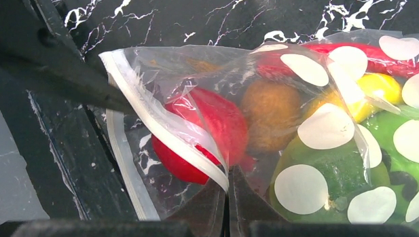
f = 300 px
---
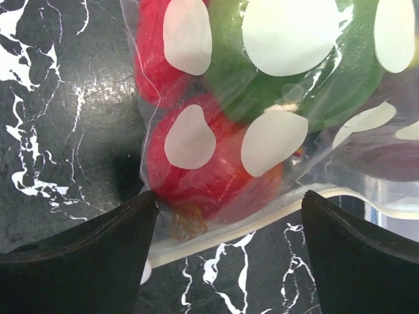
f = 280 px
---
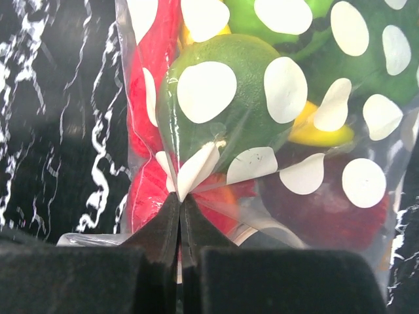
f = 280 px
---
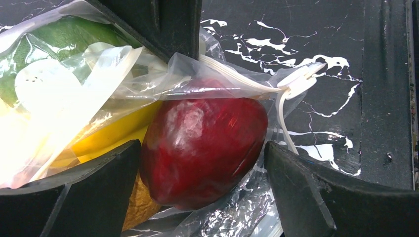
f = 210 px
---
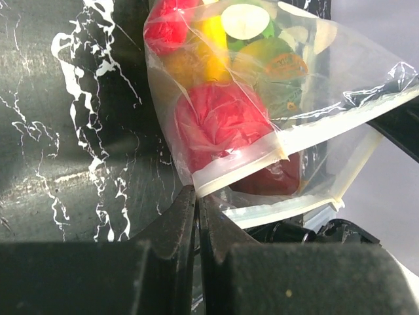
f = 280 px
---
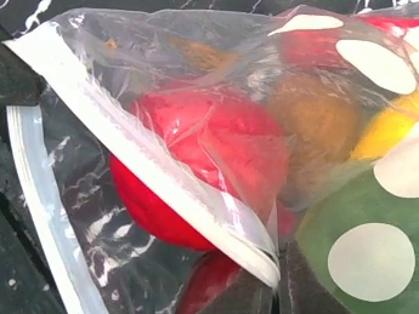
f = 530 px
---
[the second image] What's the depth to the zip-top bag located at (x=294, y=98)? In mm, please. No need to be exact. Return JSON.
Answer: {"result_mm": 98}
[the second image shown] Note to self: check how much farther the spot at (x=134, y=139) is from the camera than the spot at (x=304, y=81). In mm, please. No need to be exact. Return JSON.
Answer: {"result_mm": 94}
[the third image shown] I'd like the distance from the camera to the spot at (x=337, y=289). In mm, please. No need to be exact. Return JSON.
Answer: {"result_mm": 32}
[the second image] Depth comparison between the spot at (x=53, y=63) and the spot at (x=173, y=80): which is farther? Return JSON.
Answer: {"result": "spot at (x=53, y=63)"}
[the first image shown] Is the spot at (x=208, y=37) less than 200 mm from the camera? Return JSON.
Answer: {"result": false}
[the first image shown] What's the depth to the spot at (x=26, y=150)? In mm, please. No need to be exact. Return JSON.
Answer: {"result_mm": 414}
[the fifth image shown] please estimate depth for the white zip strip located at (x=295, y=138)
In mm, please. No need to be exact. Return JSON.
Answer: {"result_mm": 135}
